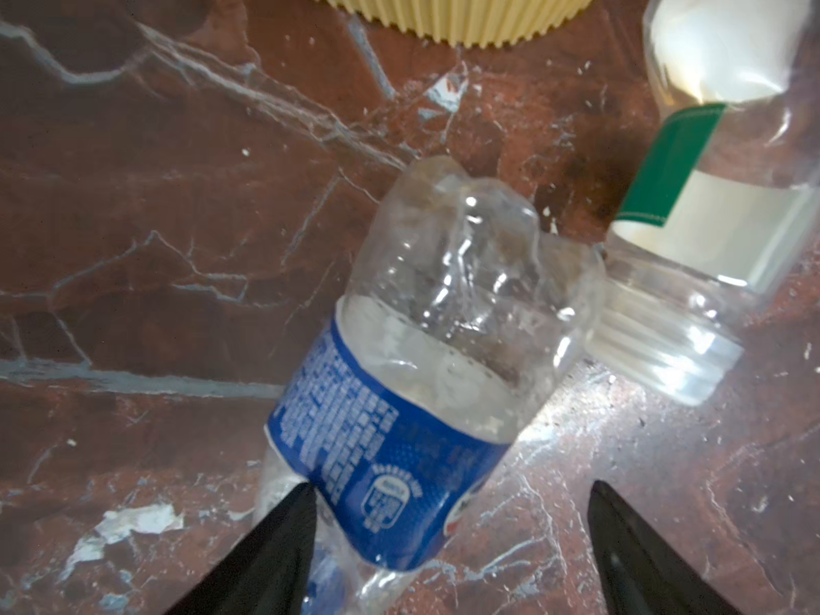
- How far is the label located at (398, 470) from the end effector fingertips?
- 26 millimeters
